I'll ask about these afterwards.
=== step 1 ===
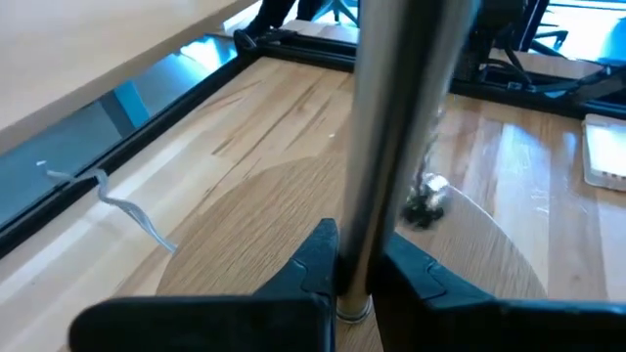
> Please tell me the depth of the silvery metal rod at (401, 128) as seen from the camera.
5.8cm.
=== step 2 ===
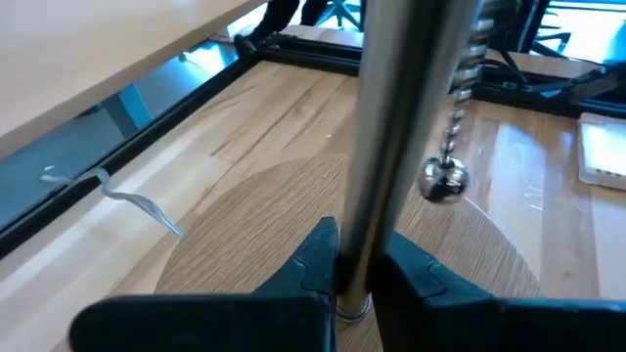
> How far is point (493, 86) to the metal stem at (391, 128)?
49.9cm.
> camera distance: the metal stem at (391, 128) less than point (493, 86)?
Yes.
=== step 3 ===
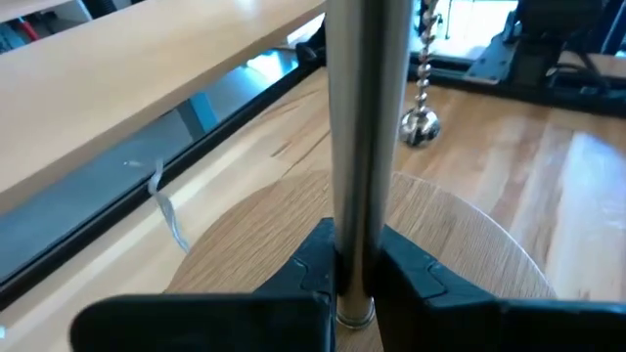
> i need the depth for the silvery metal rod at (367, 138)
5.9cm.
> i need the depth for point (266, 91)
60.7cm.
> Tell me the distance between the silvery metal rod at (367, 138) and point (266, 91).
58.0cm.
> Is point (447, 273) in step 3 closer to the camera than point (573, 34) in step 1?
Yes.
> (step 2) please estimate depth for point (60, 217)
37.4cm.
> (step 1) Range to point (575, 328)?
3.5cm.
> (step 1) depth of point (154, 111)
53.5cm.
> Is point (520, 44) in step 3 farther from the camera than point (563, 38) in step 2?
No.
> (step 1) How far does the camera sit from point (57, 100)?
42.2cm.
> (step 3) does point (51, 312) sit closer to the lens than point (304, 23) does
Yes.
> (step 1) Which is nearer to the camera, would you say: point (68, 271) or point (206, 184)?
Point (68, 271).
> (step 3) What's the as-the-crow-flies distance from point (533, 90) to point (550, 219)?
23.6cm.
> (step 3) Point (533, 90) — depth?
46.8cm.
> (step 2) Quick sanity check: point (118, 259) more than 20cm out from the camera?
Yes.
